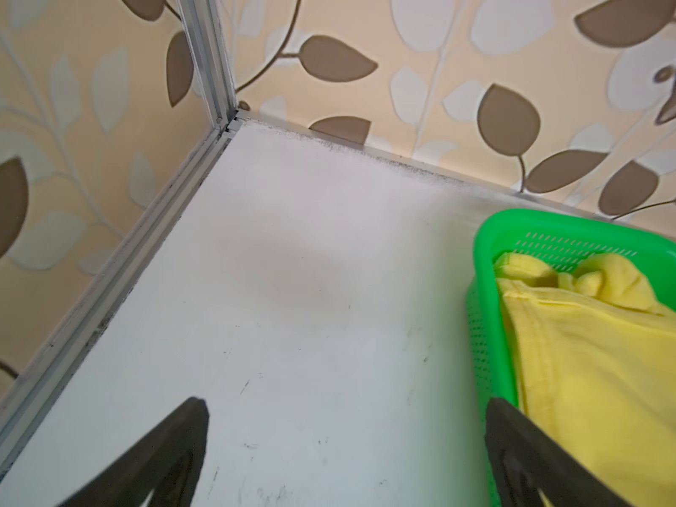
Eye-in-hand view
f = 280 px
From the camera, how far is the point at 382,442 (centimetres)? 25.7
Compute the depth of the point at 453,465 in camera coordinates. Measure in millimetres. 253
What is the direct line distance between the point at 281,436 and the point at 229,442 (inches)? 1.7
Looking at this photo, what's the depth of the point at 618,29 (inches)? 11.4
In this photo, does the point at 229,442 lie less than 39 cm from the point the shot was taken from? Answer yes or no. yes
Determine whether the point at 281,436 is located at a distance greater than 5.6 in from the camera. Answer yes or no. yes
